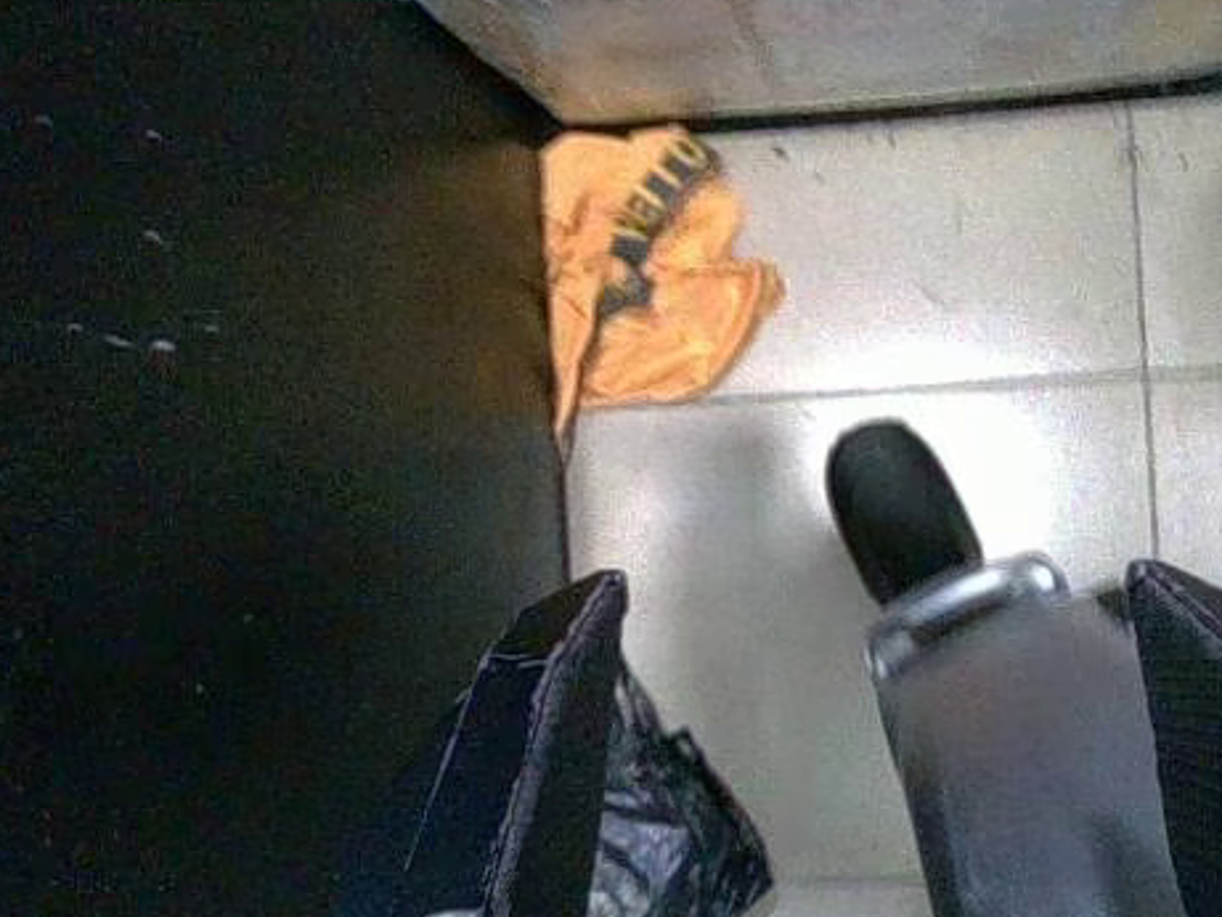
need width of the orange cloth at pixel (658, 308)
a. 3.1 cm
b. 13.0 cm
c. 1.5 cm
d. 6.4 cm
b.
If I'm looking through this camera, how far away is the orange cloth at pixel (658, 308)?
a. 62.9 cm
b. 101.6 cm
a.
